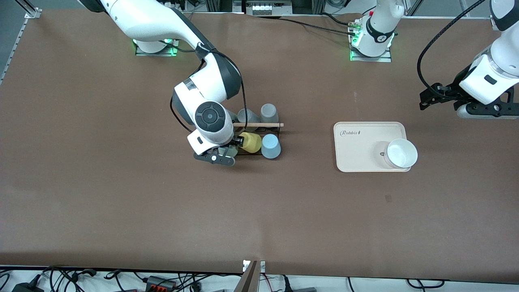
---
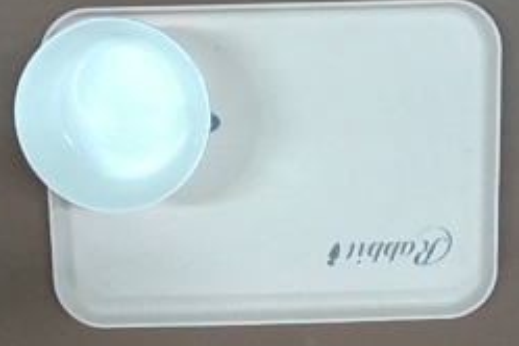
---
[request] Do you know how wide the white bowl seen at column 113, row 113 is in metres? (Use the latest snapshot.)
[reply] ~0.118m
